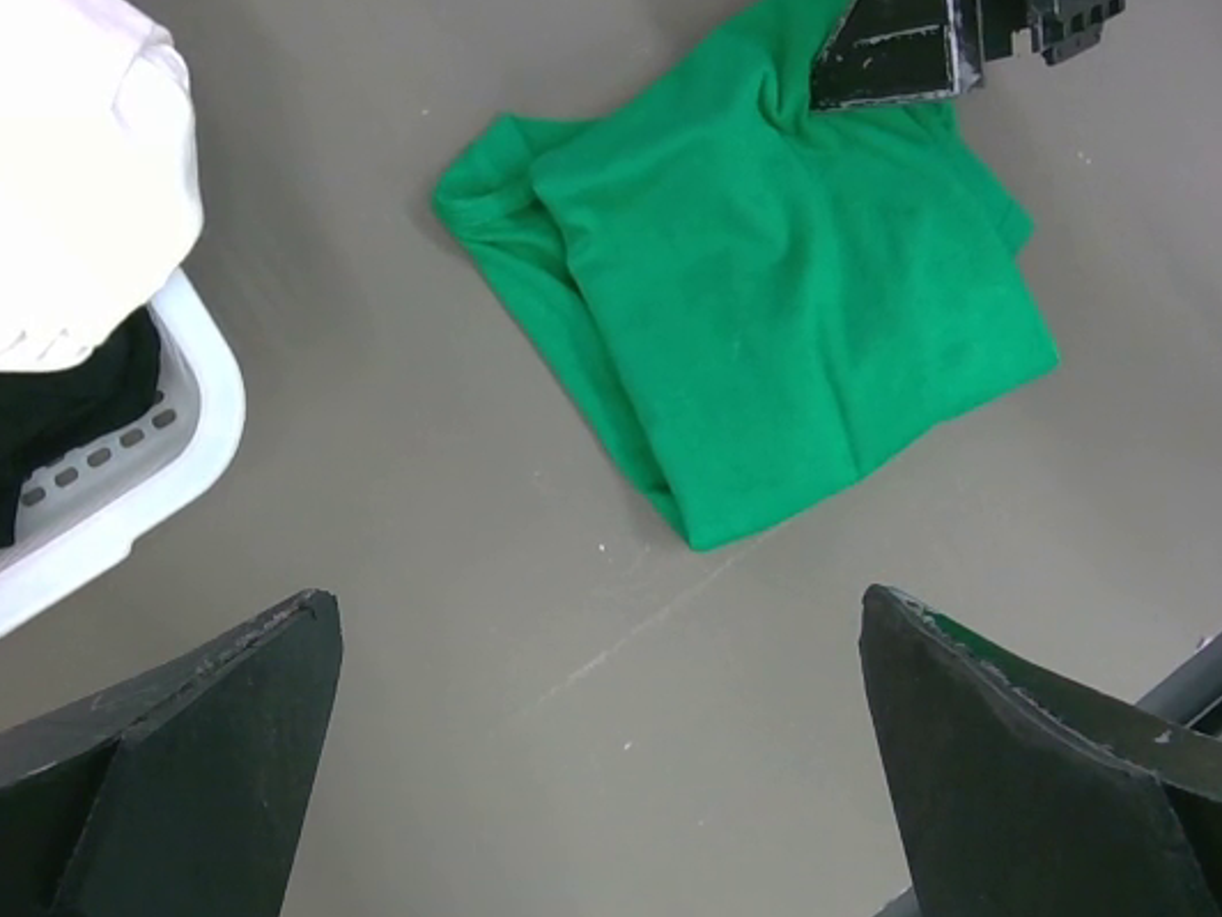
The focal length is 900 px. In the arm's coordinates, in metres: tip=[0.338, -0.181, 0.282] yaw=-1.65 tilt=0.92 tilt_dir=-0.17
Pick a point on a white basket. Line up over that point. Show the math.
White basket: pixel (194, 435)
Spot straight below the gripper: (532, 562)
Error right in the picture ≈ -0.115 m
Error up in the picture ≈ 0.045 m
Picture right, in the arm's axes = (cos(yaw), sin(yaw)) = (cos(-1.65), sin(-1.65)) = (-0.079, -0.997)
Picture up, in the arm's axes = (-sin(yaw), cos(yaw)) = (0.997, -0.079)
Move = error right · picture right + error up · picture up = -0.115 · (-0.079, -0.997) + 0.045 · (0.997, -0.079) = (0.054, 0.111) m
Target = tip + move = (0.338, -0.181) + (0.054, 0.111) = (0.392, -0.070) m
Distance to move = √(0.054² + 0.111²) = 0.123 m
Lined up to begin with (within 0.02 m)? 0.123 ≥ 0.02, so no
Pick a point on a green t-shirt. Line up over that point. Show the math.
Green t-shirt: pixel (766, 288)
Spot straight below the gripper: (532, 562)
Error right in the picture ≈ 0.099 m
Error up in the picture ≈ 0.118 m
Picture right, in the arm's axes = (cos(yaw), sin(yaw)) = (cos(-1.65), sin(-1.65)) = (-0.079, -0.997)
Picture up, in the arm's axes = (-sin(yaw), cos(yaw)) = (0.997, -0.079)
Move = error right · picture right + error up · picture up = 0.099 · (-0.079, -0.997) + 0.118 · (0.997, -0.079) = (0.110, -0.108) m
Target = tip + move = (0.338, -0.181) + (0.110, -0.108) = (0.448, -0.289) m
Distance to move = √(0.110² + (-0.108)²) = 0.154 m
Lined up to begin with (within 0.02 m)? 0.154 ≥ 0.02, so no
